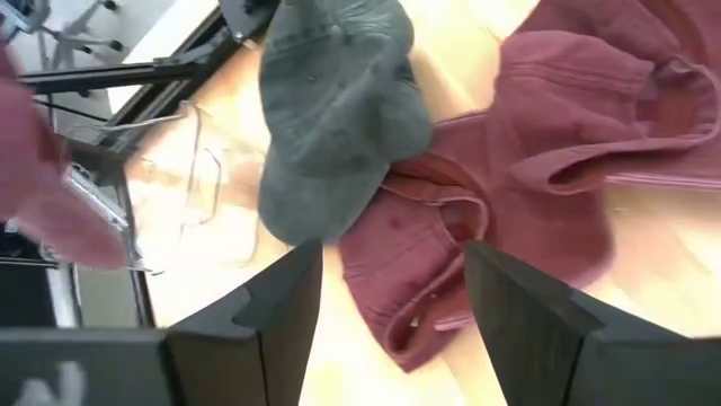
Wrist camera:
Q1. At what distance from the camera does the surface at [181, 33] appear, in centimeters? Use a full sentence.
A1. The surface at [181, 33] has a depth from the camera of 57.4 cm.

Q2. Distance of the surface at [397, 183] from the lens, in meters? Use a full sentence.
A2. From the viewpoint of this photo, the surface at [397, 183] is 0.327 m away.

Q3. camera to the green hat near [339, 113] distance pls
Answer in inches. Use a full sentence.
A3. From where the picture was taken, the green hat near [339, 113] is about 10.4 in away.

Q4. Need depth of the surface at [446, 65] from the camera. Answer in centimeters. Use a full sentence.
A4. From the lens, the surface at [446, 65] is about 35.4 cm away.

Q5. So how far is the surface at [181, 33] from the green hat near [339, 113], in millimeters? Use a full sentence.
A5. The direct distance between the surface at [181, 33] and the green hat near [339, 113] works out to 456 mm.

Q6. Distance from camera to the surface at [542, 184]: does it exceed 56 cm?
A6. No.

